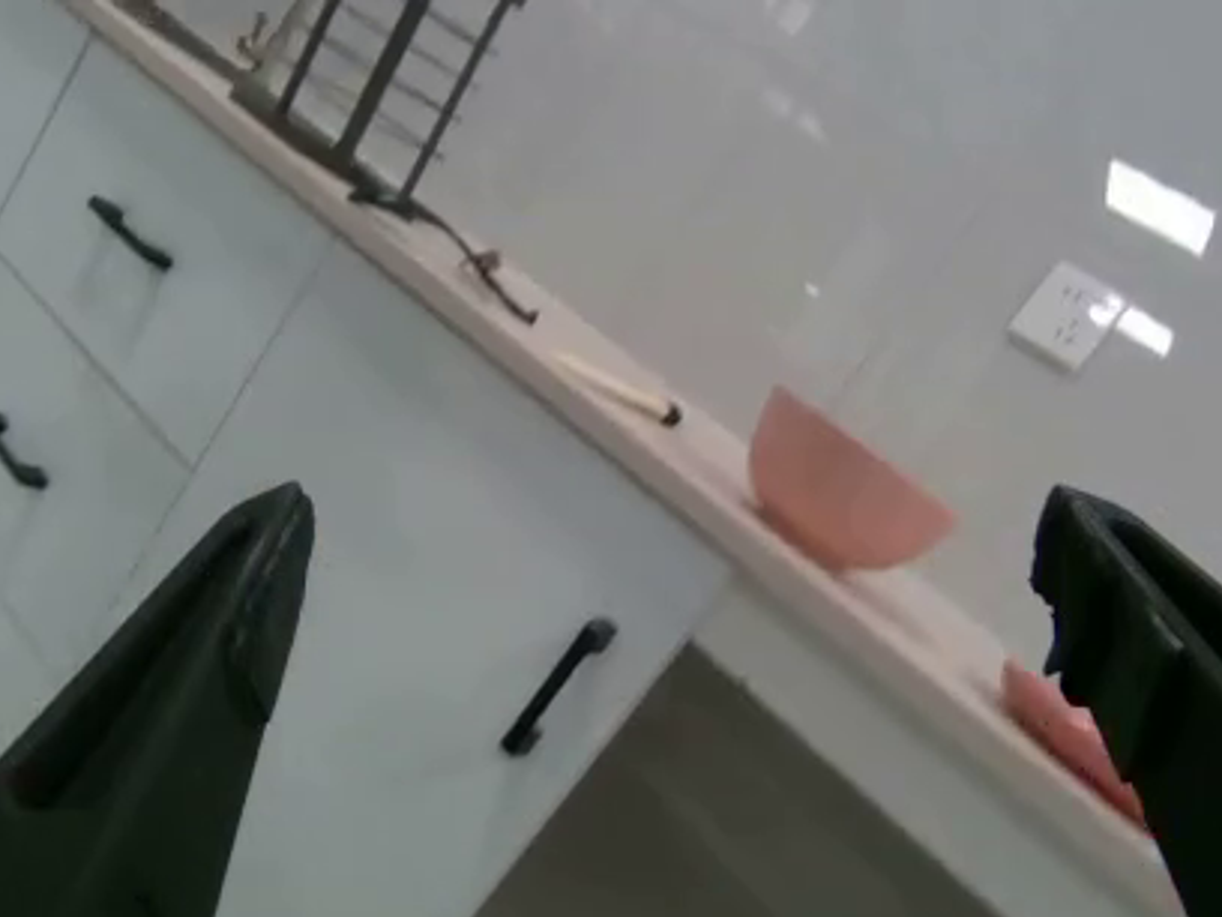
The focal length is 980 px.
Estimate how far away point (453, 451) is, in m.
0.634
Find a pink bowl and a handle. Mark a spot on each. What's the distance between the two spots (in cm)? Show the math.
Pink bowl: pixel (840, 504), depth ≈ 56.5 cm
Handle: pixel (600, 630), depth ≈ 56.2 cm
Offset across the image ≈ 15.6 cm
Depth offset = 56.5 − 56.2 = 0.3 cm
Straight-line distance = √(offset across the image² + depth offset²) = √(15.6² + 0.3²) = 15.6 cm
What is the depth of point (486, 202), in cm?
138.8
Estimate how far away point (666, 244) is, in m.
1.251
